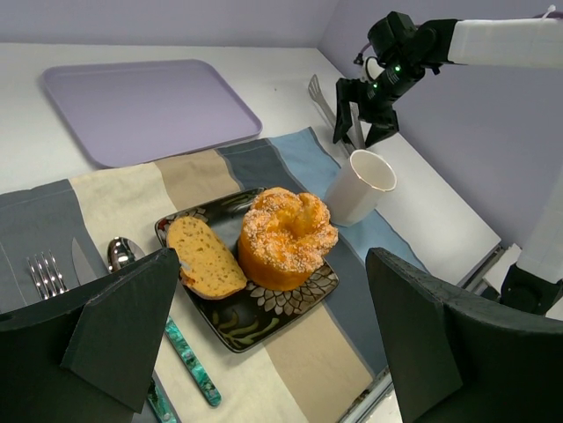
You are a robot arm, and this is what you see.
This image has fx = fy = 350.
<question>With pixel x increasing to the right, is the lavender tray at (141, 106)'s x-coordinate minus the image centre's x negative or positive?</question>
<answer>negative</answer>
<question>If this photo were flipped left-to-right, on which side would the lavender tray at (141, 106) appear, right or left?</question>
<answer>right</answer>
